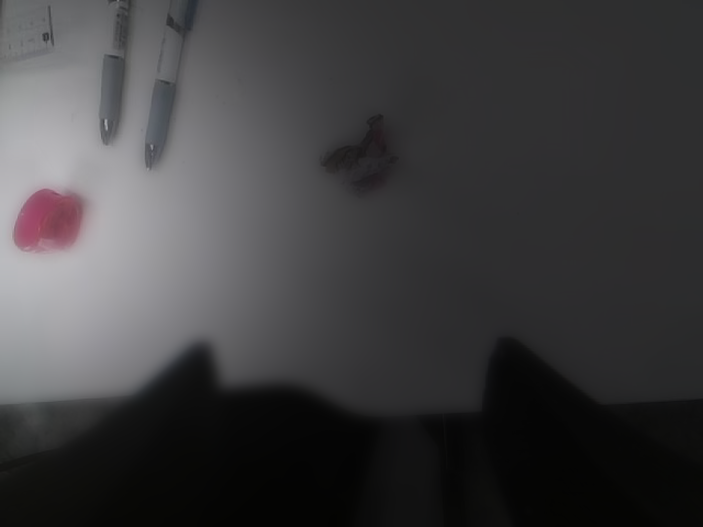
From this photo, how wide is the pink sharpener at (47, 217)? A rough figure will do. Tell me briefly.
A grasp on the pink sharpener at (47, 217) requires a jaw opening of about 4 cm.
